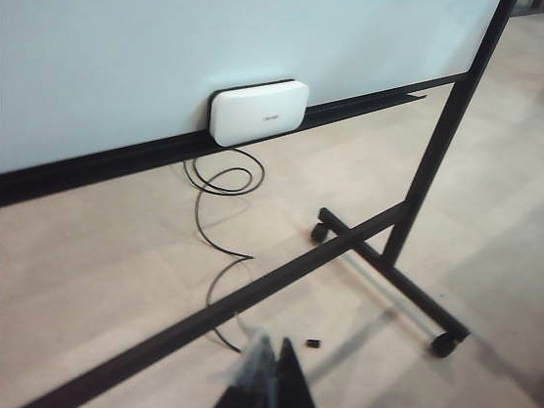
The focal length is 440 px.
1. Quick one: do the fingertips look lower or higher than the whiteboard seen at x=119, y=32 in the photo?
Lower.
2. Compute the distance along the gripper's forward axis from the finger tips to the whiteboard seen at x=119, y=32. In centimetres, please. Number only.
31.9
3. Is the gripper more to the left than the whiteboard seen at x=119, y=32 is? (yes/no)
No.
